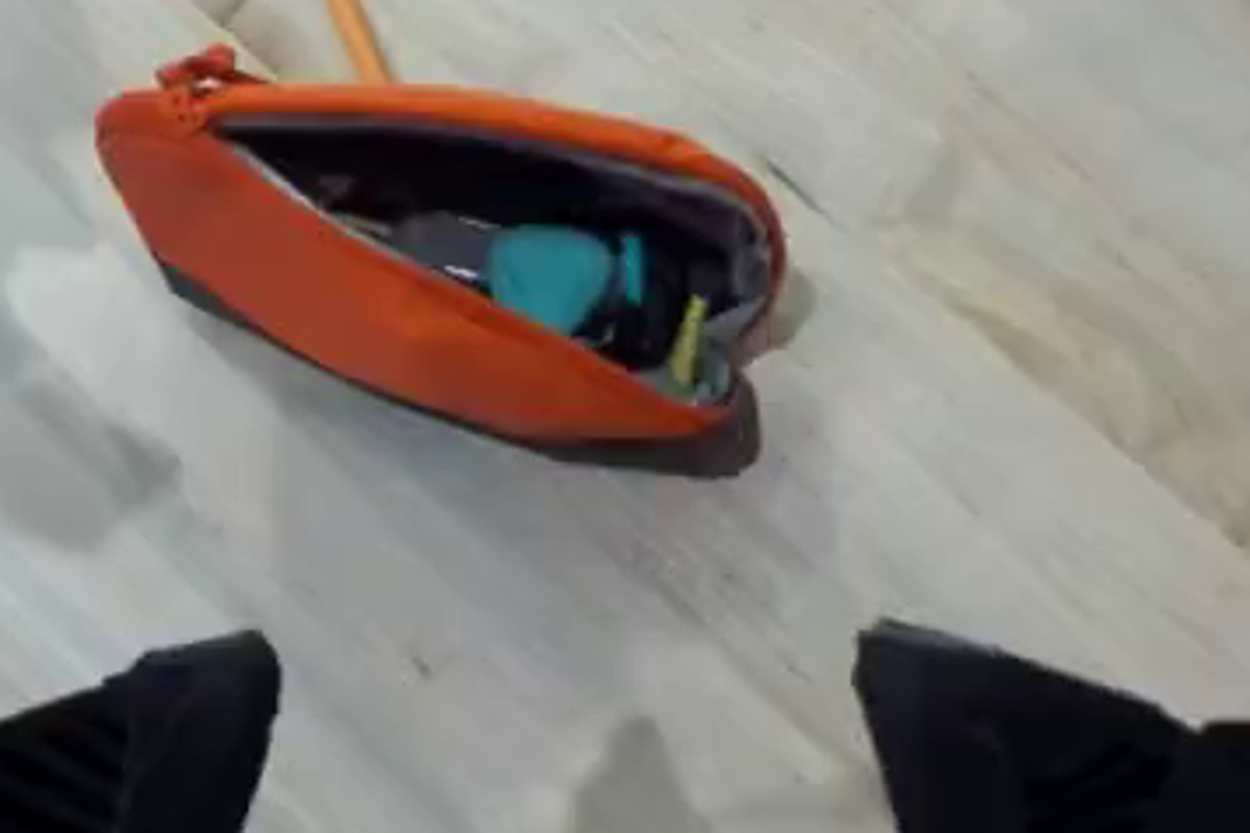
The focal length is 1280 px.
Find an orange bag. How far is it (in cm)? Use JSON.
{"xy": [299, 222], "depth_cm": 38.2}
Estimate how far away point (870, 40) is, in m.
0.440
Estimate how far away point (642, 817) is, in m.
0.431
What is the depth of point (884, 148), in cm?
43.5
